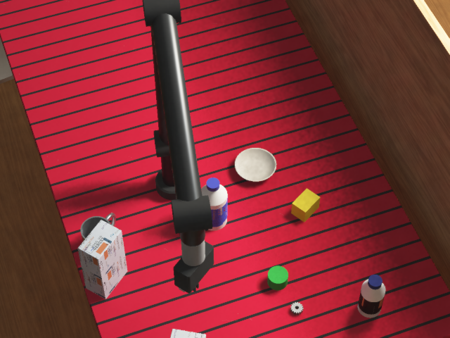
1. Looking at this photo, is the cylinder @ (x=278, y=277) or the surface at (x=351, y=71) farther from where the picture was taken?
surface at (x=351, y=71)
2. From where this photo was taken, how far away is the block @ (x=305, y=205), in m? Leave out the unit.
2.48
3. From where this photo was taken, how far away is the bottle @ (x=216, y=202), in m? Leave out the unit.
2.41
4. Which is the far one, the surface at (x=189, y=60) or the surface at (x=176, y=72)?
surface at (x=189, y=60)
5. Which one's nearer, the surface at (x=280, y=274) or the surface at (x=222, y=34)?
surface at (x=280, y=274)
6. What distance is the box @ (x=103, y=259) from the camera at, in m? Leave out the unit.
2.27
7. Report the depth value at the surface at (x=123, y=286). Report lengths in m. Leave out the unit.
2.40
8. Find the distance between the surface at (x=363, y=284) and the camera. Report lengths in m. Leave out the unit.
2.31
